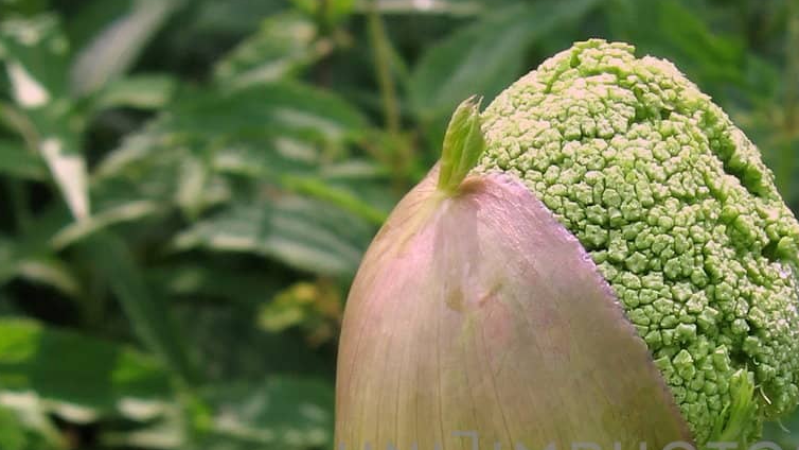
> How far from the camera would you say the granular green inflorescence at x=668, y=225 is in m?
Its depth is about 0.268 m.
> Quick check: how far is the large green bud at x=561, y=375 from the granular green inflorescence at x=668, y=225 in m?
Roughly 0.023 m in a straight line.
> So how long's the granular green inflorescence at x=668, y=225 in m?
Maybe 0.051 m.
